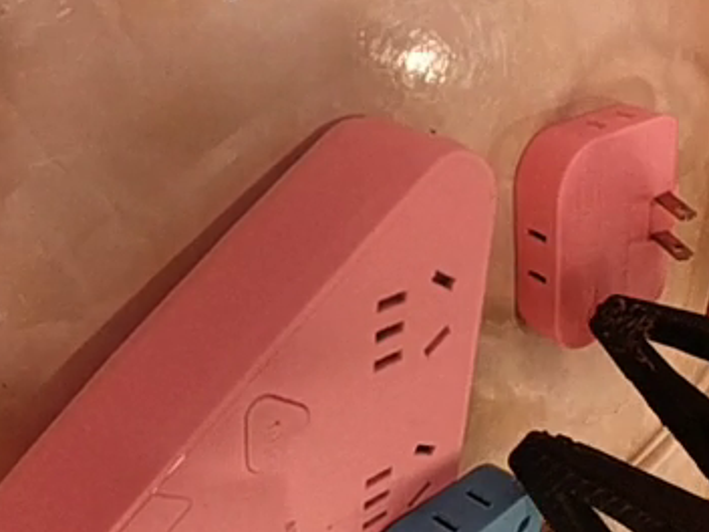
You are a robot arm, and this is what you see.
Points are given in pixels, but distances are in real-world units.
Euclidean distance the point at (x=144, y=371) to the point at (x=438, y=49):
95 mm
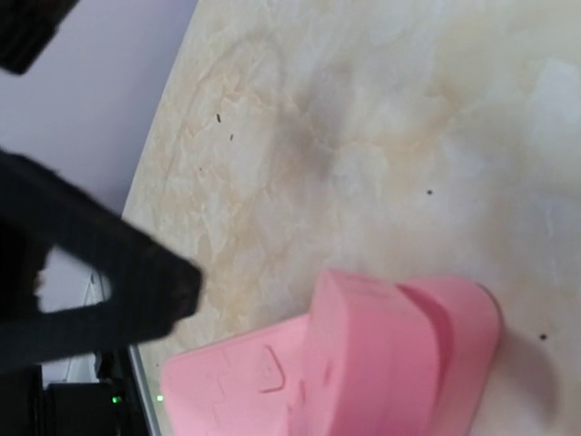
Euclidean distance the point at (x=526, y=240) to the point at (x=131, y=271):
102 mm
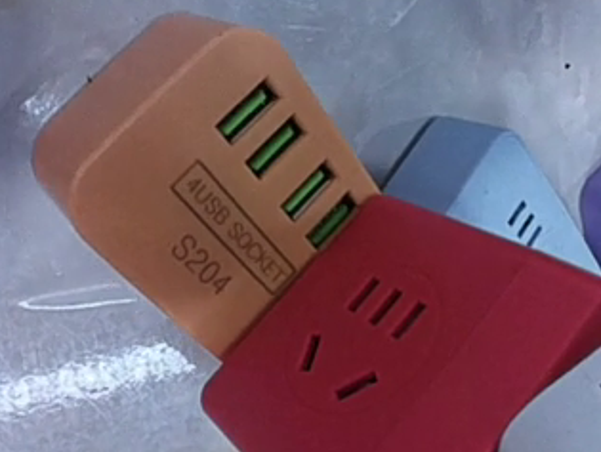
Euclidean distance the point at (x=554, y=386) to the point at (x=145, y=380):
104 mm
